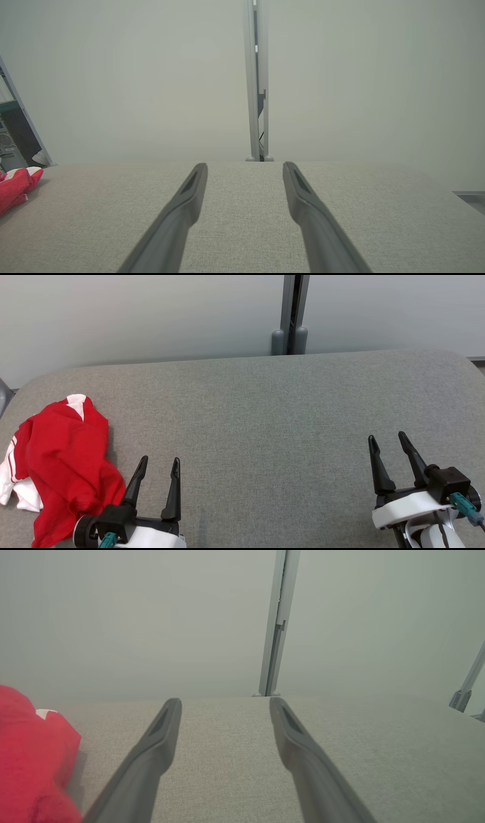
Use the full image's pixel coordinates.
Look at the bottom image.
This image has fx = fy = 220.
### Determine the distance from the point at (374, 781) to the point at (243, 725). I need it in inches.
approx 7.7 in

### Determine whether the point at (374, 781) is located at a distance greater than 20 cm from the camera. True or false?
true

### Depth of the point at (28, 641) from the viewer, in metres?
Around 0.545 m.

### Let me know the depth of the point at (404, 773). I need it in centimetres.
I'd estimate 31.7 cm.

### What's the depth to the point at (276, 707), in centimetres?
It's about 10.0 cm away.

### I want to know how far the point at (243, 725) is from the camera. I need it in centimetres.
36.8 cm from the camera.

